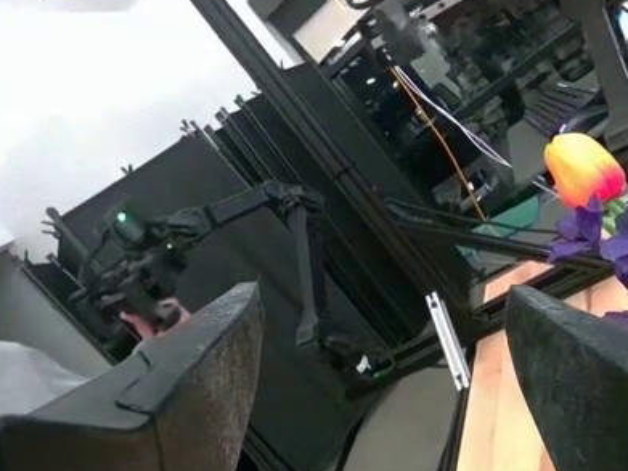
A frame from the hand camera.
The axial distance from the jaws to the orange flower at <587, 172> is 0.149 metres.
The orange flower at <587, 172> lies to the gripper's right.
